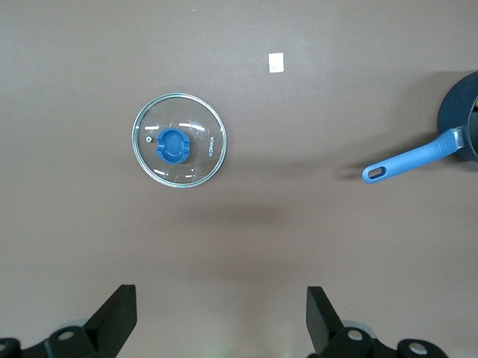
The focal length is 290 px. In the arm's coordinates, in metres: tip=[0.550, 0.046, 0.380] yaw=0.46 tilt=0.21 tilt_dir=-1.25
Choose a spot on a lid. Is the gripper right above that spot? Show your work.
Lid: at (180, 142)
Going straight down, the gripper lands at: (241, 155)
Error right in the picture ≈ -0.098 m
Error up in the picture ≈ 0.035 m
Picture right, in the arm's axes = (cos(yaw), sin(yaw)) = (cos(0.46), sin(0.46)) = (0.896, 0.444)
Picture up, in the arm's axes = (-sin(yaw), cos(yaw)) = (-0.444, 0.896)
Move = error right * picture right + error up * picture up = -0.098 * (0.896, 0.444) + 0.035 * (-0.444, 0.896) = (-0.103, -0.012) m
New position = tip + move = (0.550, 0.046) + (-0.103, -0.012) = (0.447, 0.034) m
Distance to move = sqrt((-0.103)^2 + (-0.012)^2) = 0.104 m
Lined up (within 0.02 m)? 0.104 >= 0.02, so no
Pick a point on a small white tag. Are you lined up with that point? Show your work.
Small white tag: at (276, 59)
Going straight down, the gripper lands at: (241, 155)
Error right in the picture ≈ 0.064 m
Error up in the picture ≈ 0.165 m
Picture right, in the arm's axes = (cos(yaw), sin(yaw)) = (cos(0.46), sin(0.46)) = (0.896, 0.444)
Picture up, in the arm's axes = (-sin(yaw), cos(yaw)) = (-0.444, 0.896)
Move = error right * picture right + error up * picture up = 0.064 * (0.896, 0.444) + 0.165 * (-0.444, 0.896) = (-0.016, 0.176) m
New position = tip + move = (0.550, 0.046) + (-0.016, 0.176) = (0.534, 0.222) m
Distance to move = sqrt((-0.016)^2 + 0.176^2) = 0.177 m
Lined up (within 0.02 m)? 0.177 >= 0.02, so no
